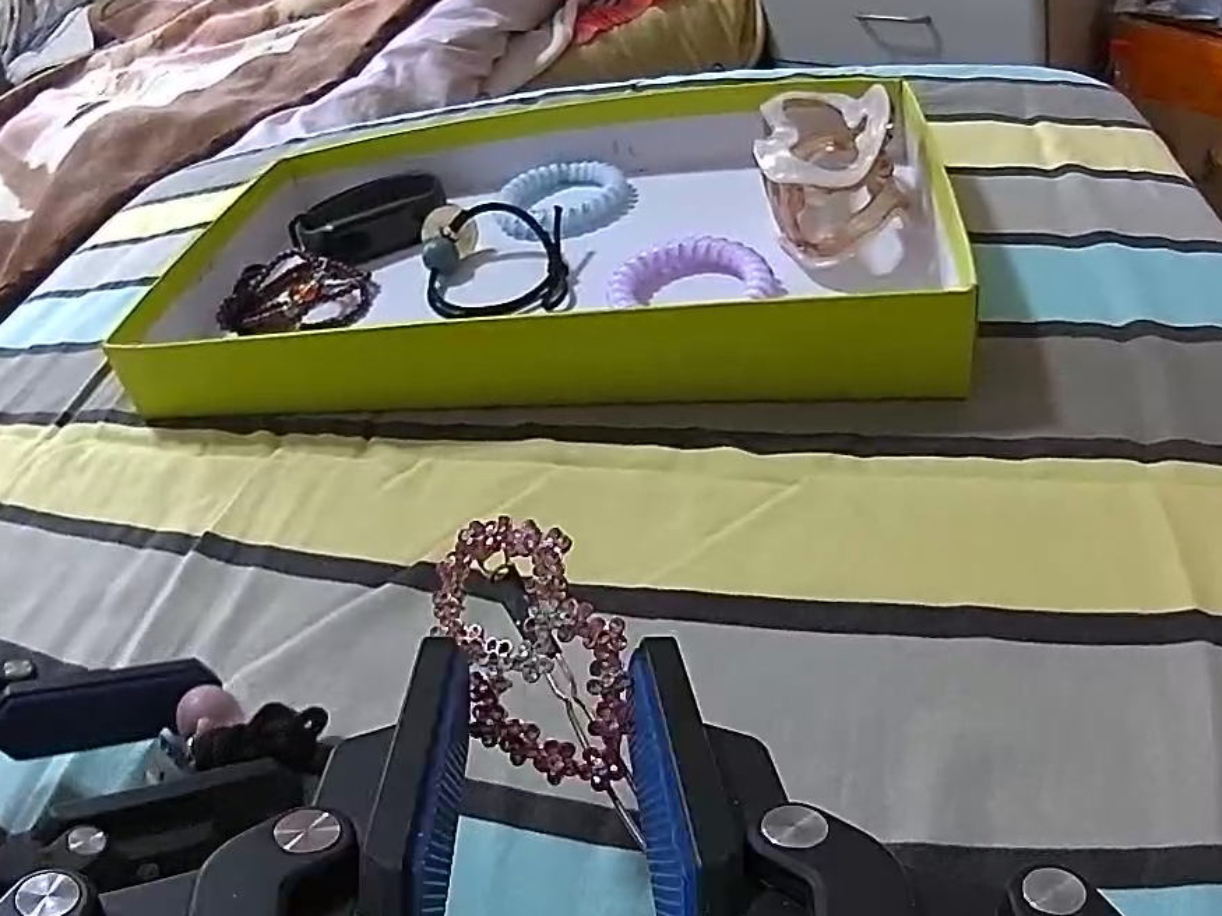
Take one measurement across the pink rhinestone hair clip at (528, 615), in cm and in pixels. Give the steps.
True size ≈ 4.2 cm
Opposite edges: (518, 521), (545, 775)
Apparent size = √((545 − 518)² + (775 − 521)²) = 255 px
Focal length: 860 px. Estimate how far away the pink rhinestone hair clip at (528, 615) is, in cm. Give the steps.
Distance from the camera = focal length × true size ÷ apparent size = 860 × 4.2 ÷ 255 = 14.2 cm
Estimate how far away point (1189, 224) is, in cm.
23.3
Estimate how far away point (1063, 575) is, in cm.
15.8
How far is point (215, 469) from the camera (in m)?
0.261
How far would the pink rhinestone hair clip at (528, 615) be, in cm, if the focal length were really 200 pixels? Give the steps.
Distance from the camera = focal length × true size ÷ apparent size = 200 × 4.2 ÷ 255 = 3.3 cm
